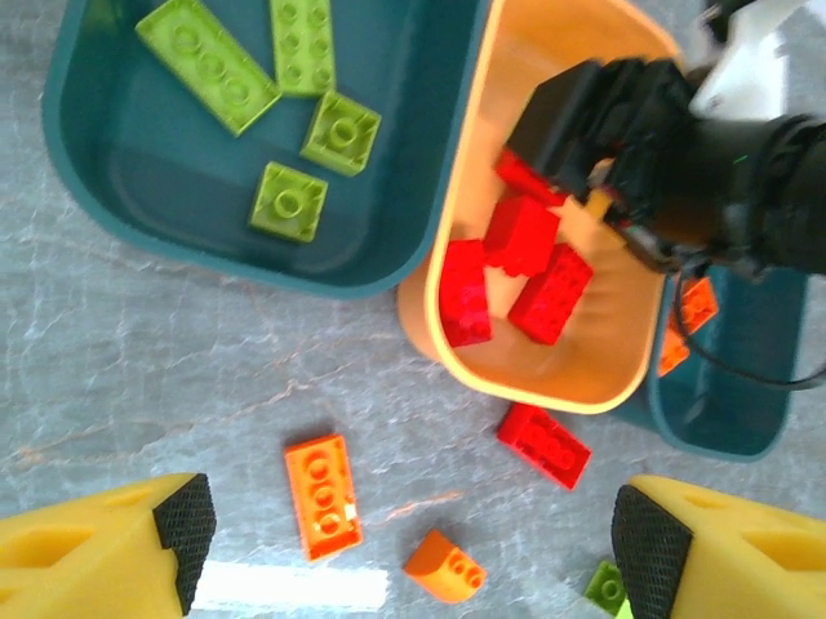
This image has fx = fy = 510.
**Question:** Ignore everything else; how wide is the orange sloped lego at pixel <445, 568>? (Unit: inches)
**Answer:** 1.7

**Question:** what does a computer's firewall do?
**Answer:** blocks unwanted network traffic

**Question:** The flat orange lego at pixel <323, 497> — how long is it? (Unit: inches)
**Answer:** 2.6

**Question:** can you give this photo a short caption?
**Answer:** robot grippers sorting colourful toy bricks into bins.

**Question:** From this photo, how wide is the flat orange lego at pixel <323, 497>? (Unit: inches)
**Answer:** 1.3

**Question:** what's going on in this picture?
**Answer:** toy bricks are being sorted by colour into bins on a grey marbled surface, with a dark gripper reaching into the orange bin and yellow gripper fingers at the bottom corners.

